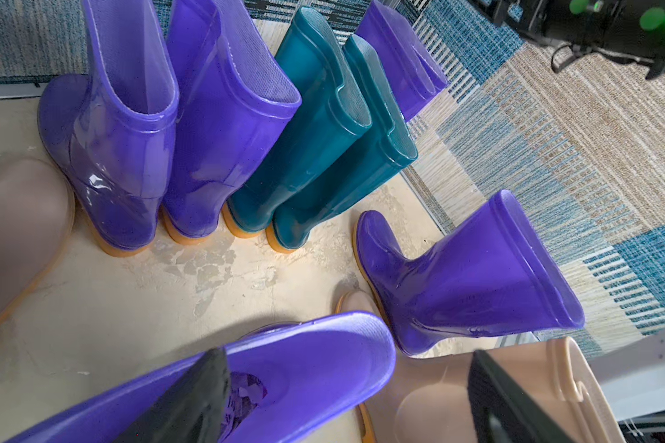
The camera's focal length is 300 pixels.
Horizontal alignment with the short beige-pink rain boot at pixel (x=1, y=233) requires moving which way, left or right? Left
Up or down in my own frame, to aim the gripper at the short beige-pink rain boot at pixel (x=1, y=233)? Down
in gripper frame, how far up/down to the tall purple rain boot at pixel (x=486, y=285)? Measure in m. Down by 0.169 m
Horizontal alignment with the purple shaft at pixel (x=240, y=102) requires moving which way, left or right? Left
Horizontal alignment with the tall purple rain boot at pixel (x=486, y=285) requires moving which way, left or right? Right
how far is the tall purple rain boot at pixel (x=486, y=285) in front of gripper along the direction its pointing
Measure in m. ~0.217 m
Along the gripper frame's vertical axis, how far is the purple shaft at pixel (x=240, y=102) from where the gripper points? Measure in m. Up by 0.045 m
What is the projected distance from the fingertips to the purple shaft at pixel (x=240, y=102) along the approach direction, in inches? ~6.3 in
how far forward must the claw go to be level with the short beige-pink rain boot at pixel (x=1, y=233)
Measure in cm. ~16.5 cm
